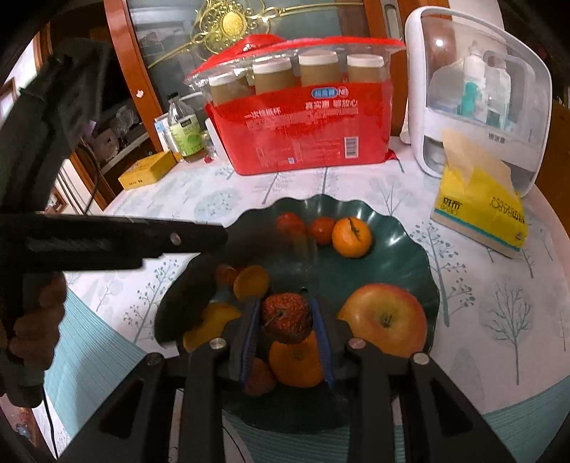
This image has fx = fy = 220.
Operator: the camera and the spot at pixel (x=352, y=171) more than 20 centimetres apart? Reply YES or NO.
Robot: YES
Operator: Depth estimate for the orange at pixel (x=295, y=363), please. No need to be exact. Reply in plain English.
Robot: The camera is 13 centimetres from the orange at pixel (x=295, y=363).
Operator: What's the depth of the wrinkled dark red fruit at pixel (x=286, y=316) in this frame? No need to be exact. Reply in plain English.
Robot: Somewhere near 11 centimetres.
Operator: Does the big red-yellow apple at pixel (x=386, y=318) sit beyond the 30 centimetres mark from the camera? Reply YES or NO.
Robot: NO
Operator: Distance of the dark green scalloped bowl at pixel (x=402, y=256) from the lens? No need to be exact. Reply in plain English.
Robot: Depth: 19 centimetres.
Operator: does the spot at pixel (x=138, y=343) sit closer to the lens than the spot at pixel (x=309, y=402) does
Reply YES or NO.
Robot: NO
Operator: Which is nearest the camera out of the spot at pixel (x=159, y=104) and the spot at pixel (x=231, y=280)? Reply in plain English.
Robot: Closer: the spot at pixel (x=231, y=280)
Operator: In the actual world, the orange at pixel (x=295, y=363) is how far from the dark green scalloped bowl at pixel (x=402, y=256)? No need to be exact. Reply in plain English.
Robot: Estimated: 14 centimetres.
